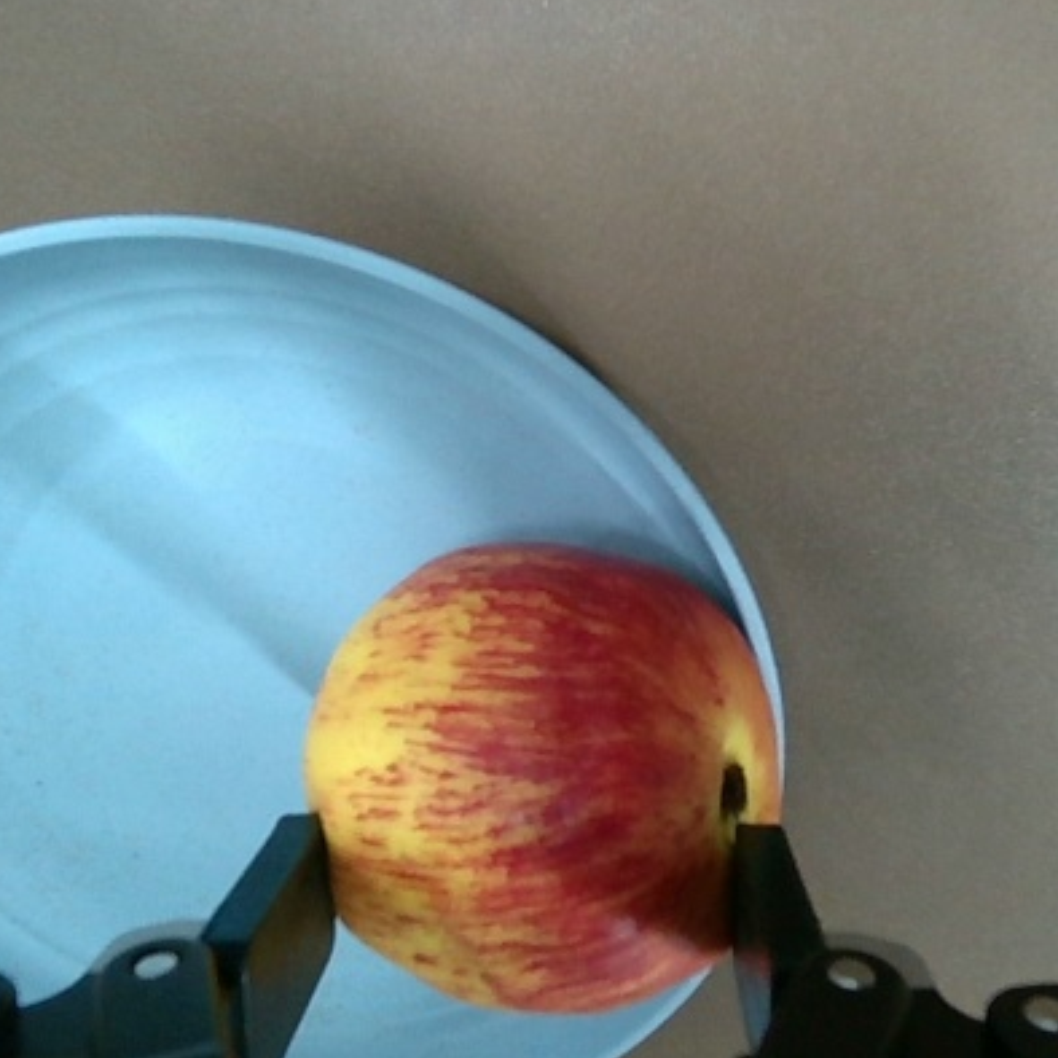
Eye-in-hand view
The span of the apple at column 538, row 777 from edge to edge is 7.1 cm.
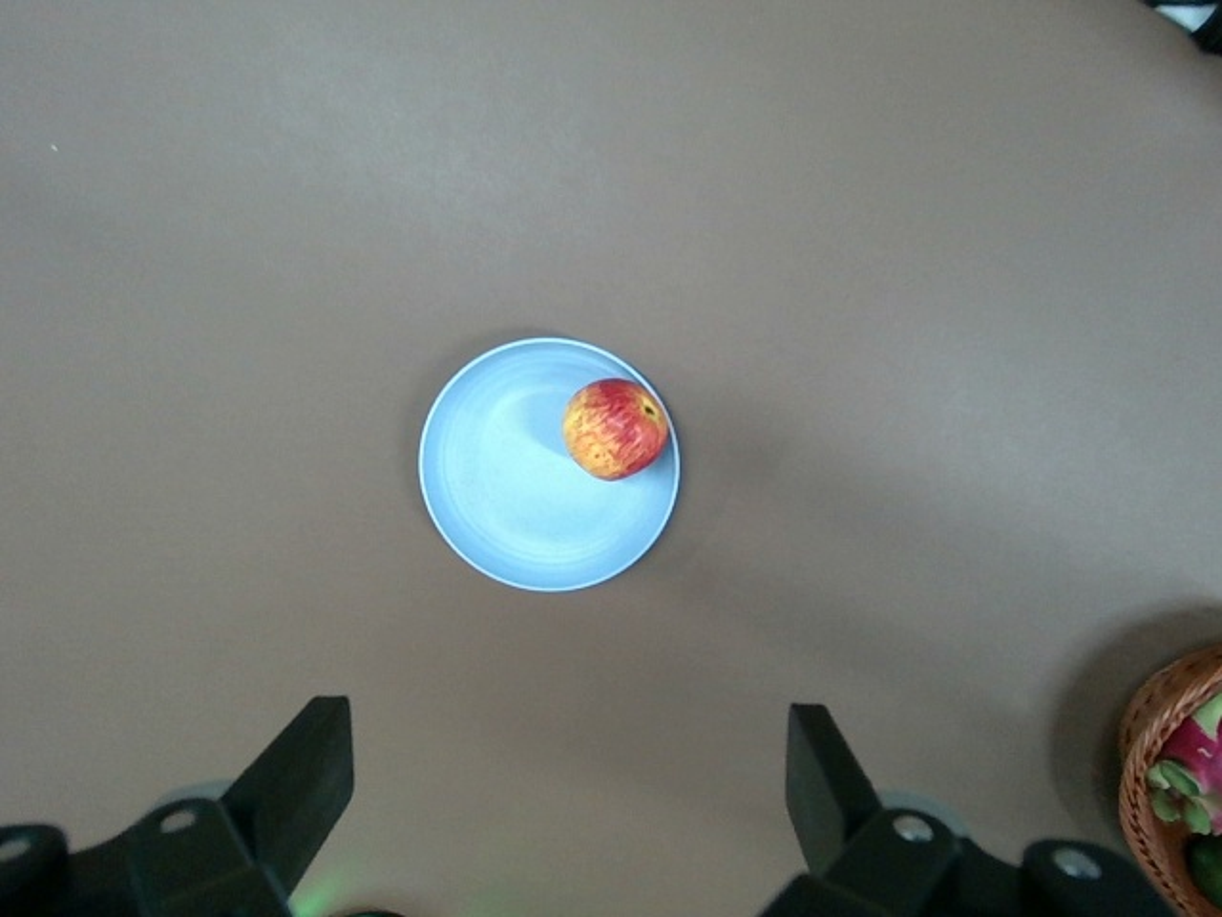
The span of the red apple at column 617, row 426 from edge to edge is 6.9 cm.
